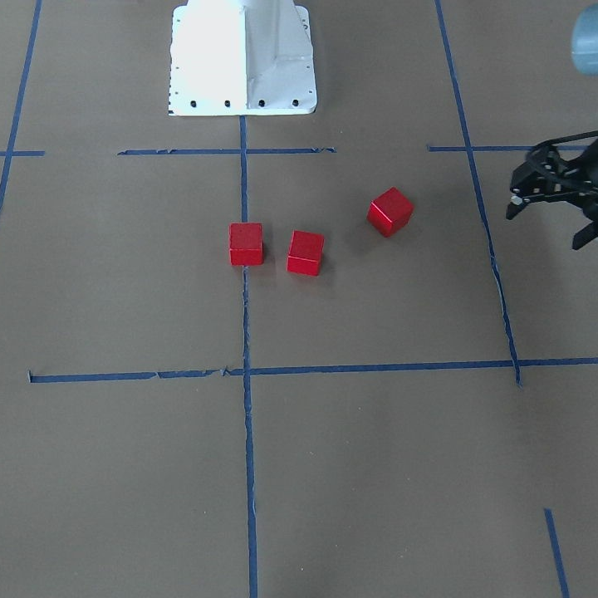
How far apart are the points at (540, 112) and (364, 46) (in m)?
0.355
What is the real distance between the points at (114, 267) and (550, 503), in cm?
71.6
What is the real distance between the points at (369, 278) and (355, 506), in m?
0.344
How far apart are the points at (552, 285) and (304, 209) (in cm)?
41.8
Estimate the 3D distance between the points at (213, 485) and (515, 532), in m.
0.402
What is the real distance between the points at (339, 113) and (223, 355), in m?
0.498
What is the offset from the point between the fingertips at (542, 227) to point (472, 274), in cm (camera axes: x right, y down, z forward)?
-1.4, 4.5, 22.0
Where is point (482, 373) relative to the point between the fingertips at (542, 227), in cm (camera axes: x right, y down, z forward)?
-2.3, 19.5, 14.8
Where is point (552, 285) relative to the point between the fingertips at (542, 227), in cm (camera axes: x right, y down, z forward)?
11.4, 6.3, 21.9
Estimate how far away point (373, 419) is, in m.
0.813
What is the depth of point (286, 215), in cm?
94.7
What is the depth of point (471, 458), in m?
0.799
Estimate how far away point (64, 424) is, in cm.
79.0
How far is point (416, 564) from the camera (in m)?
0.742
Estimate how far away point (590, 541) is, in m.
0.757
